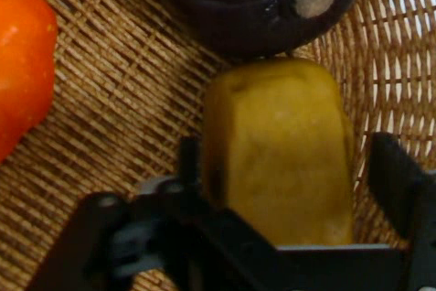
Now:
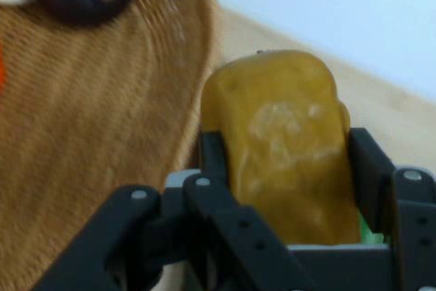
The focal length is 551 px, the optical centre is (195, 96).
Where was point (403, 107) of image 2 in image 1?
out of view
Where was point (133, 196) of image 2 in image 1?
on the gripper
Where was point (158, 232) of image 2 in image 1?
moved
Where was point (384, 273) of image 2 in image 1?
on the gripper
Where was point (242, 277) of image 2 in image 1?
on the gripper
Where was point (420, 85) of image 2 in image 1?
out of view
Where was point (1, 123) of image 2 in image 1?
[15, 179]
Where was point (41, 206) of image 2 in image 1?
out of view
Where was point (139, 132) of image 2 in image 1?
hidden
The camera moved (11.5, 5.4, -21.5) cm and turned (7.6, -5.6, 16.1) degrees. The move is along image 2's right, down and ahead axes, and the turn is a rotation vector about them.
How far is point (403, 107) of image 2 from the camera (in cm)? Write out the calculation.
Same point in image 1: out of view, so can't triangulate
Depth: about 48.2 cm
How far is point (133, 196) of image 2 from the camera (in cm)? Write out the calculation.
Same point in image 1: it moves with the camera, so can't triangulate
Depth: about 14.3 cm
